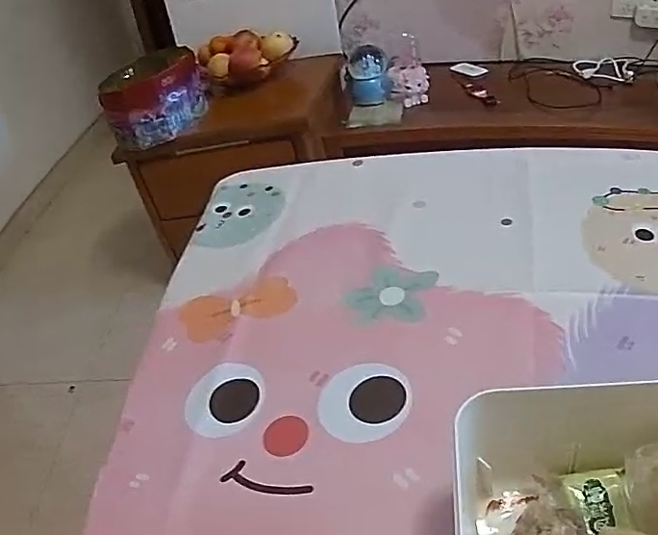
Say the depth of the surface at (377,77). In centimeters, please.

About 142.2 cm

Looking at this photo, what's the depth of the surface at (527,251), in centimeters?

About 48.6 cm

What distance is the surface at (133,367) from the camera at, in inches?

About 58.0 in

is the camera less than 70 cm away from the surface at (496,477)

Yes

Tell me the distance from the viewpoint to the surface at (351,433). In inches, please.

About 15.2 in

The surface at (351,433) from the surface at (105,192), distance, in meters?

About 2.158 m

